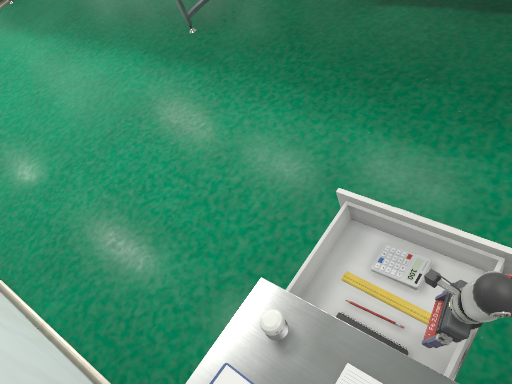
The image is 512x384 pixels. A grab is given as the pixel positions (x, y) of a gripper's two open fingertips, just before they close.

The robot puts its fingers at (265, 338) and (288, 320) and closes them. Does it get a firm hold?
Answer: Yes

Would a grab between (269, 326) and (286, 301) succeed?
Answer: No

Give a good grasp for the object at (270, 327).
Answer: [[261, 335], [287, 315]]

